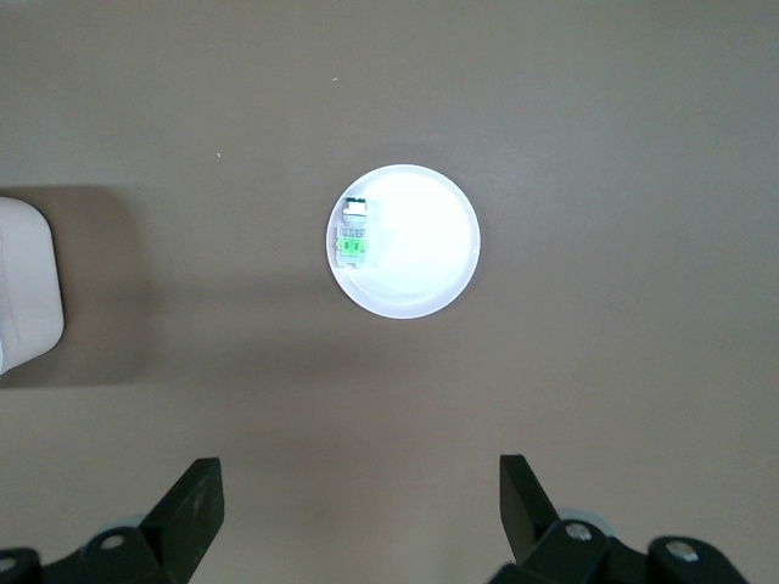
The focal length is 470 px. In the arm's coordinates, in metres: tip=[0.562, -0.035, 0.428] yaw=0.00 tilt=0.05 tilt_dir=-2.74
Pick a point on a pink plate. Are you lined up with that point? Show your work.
Pink plate: pixel (420, 260)
Going straight down, the gripper lands at: (394, 295)
Error right in the image ~ 0.032 m
Error up in the image ~ 0.043 m
Image right, in the arm's axes = (cos(yaw), sin(yaw)) = (cos(0.00), sin(0.00)) = (1.000, 0.000)
Image up, in the arm's axes = (-sin(yaw), cos(yaw)) = (0.000, 1.000)
Move = error right * image right + error up * image up = 0.032 * (1.000, 0.000) + 0.043 * (0.000, 1.000) = (0.032, 0.043) m
New position = tip + move = (0.562, -0.035) + (0.032, 0.043) = (0.594, 0.008) m
Distance to move = sqrt(0.032**2 + 0.043**2) = 0.054 m
Lined up (within 0.02 m)? 0.054 >= 0.02, so no
